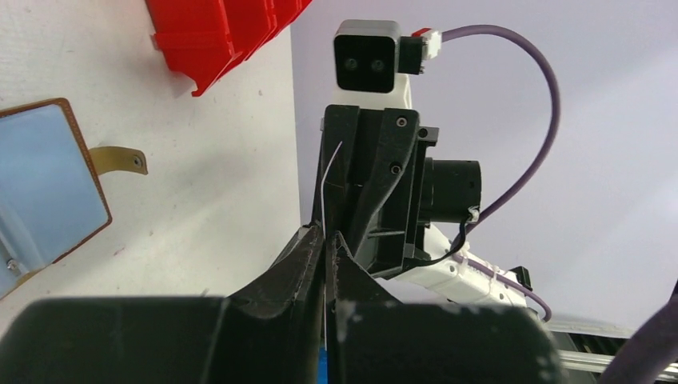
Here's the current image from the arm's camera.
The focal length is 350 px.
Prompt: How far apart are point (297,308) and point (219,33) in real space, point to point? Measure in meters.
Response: About 0.31 m.

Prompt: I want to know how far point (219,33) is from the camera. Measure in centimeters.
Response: About 31 cm.

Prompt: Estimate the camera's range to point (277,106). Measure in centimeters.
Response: About 66 cm.

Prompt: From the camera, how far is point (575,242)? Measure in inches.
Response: About 32 in.

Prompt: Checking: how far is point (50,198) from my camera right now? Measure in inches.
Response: About 9 in.

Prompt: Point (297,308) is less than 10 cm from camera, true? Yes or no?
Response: Yes.

